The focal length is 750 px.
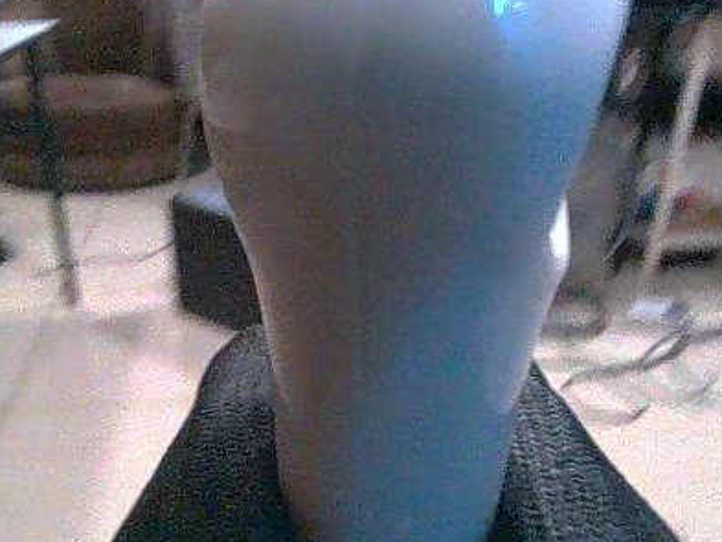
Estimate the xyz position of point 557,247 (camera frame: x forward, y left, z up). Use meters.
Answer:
(0.061, -0.015, 0.002)

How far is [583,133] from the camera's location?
65mm

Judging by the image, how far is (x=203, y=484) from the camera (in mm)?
62

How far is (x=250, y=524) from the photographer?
0.196ft

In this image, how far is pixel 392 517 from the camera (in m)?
0.059

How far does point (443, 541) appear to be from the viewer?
0.060 meters

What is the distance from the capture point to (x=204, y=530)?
0.190 ft

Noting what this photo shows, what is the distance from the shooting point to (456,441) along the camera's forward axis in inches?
2.23

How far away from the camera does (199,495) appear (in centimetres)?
6.1

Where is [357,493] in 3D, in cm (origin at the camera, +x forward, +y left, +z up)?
(5.8, 0.0, -1.8)

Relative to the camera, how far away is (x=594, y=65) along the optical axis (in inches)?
2.49

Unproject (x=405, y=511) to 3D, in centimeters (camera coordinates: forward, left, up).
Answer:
(5.9, -0.3, -1.9)
